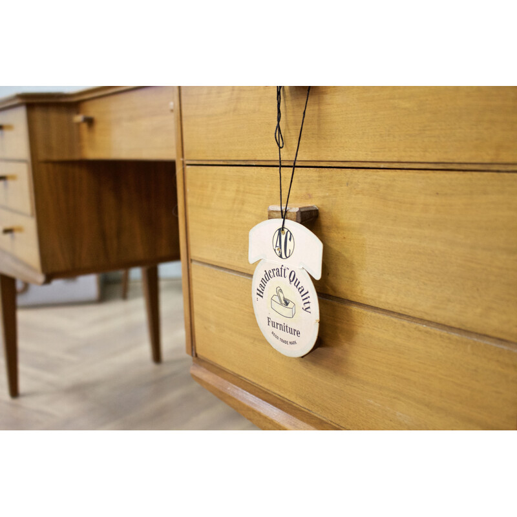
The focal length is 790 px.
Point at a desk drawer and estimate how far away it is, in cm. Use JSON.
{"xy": [129, 125], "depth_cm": 134.2}
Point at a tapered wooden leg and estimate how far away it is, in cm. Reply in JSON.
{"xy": [152, 308], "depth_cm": 188.9}
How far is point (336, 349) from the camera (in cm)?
88.0
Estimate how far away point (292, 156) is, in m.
0.88
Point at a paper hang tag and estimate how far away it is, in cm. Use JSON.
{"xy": [285, 285], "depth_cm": 87.5}
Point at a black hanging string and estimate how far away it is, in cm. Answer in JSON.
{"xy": [281, 145], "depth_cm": 88.6}
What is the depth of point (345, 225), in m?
0.84
